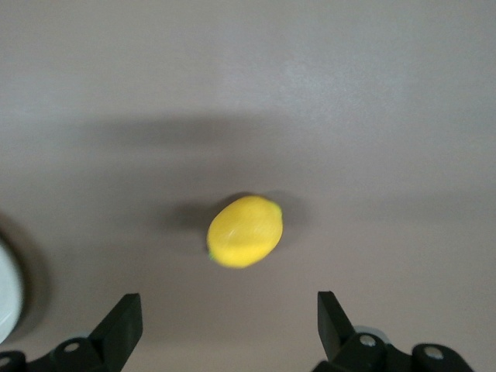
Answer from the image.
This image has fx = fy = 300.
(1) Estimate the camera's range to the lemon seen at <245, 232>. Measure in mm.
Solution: 288 mm.
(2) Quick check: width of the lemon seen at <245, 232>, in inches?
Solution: 3.3 in.
